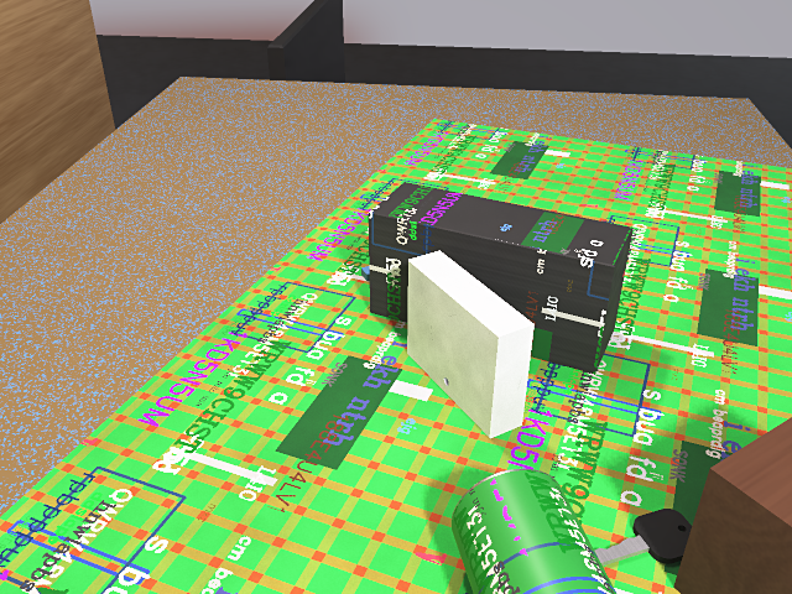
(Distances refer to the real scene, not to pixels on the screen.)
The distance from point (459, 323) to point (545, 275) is 69 mm.
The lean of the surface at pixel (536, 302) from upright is 0 deg.
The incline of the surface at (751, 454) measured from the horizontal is 0 deg.
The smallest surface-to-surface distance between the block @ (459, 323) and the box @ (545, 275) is 13 mm.
